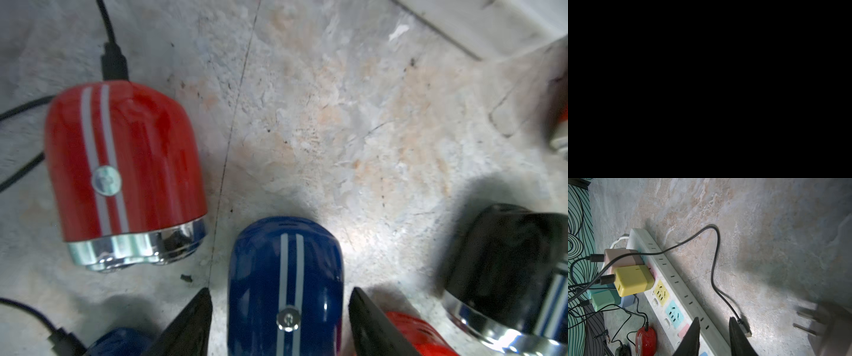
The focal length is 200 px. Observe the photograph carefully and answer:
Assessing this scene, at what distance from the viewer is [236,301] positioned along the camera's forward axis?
85 millimetres

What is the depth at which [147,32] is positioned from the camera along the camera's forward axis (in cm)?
9.5

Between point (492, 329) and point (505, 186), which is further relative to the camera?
point (505, 186)

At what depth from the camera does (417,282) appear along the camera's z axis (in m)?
0.12

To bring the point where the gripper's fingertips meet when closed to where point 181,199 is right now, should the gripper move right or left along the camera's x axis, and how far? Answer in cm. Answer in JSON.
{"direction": "left", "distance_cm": 4.1}

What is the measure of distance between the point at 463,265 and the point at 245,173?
0.13 meters

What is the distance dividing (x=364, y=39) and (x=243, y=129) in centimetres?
7.5

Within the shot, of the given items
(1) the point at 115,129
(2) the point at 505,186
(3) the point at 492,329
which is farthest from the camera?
(2) the point at 505,186

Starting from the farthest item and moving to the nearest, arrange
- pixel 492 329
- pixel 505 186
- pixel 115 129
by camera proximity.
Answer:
pixel 505 186 → pixel 492 329 → pixel 115 129

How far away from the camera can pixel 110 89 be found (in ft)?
0.24

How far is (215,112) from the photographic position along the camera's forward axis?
0.10 metres

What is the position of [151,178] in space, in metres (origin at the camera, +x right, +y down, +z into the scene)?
(-0.050, -0.001, 0.077)

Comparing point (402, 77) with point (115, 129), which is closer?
point (115, 129)

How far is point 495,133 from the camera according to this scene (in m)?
0.11

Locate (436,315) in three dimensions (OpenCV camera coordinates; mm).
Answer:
(98, 79, 124)

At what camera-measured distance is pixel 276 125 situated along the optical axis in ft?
0.34

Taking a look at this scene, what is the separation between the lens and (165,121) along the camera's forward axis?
0.259 feet

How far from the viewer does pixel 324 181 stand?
0.11 m

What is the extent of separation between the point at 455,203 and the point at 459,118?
1.79 inches

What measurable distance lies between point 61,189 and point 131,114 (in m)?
0.04

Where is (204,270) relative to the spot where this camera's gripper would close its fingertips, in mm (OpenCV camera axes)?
(-43, -3, 18)

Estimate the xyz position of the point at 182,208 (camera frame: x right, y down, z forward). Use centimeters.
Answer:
(-4.0, 1.1, 8.3)

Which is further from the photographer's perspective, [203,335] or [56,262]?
[56,262]

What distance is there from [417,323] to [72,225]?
17.2 cm

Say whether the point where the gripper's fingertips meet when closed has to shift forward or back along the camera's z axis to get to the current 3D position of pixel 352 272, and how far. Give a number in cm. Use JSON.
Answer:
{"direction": "forward", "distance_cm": 2.2}

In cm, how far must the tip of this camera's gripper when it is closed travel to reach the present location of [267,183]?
5.1

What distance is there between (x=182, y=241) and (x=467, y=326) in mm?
143
